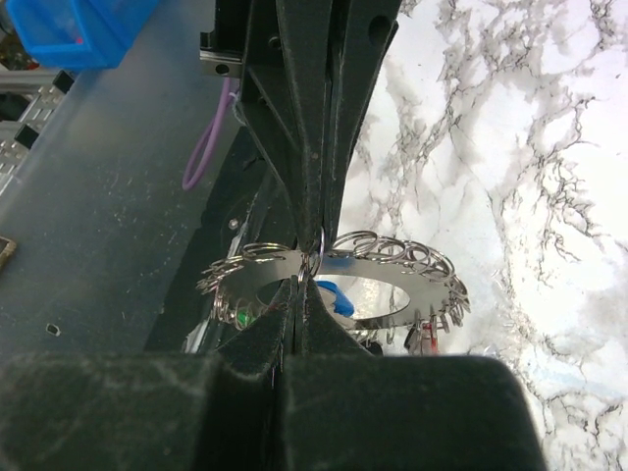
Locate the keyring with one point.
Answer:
(260,283)

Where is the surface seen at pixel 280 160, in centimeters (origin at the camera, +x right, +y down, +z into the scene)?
(-1.6, -3.3, 16.6)

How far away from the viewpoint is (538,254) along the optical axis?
0.318m

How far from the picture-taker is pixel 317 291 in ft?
0.424

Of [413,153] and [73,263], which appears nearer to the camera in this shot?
[413,153]

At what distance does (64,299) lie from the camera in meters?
0.453

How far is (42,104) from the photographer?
65.3cm

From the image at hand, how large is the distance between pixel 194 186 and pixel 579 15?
0.468 metres

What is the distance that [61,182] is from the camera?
0.552 m

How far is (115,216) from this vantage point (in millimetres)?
487

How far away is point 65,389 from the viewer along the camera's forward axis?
0.107 feet

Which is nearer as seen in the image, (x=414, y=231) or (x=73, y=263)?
(x=414, y=231)

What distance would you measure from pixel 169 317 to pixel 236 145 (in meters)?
0.218

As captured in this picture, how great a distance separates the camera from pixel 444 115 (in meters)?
0.405

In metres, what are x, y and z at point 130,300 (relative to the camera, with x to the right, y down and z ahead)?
(-0.206, 0.070, 0.423)

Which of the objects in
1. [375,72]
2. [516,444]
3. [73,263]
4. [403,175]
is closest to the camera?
[516,444]

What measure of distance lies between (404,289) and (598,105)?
31.7 cm

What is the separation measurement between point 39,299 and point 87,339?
10.5 centimetres
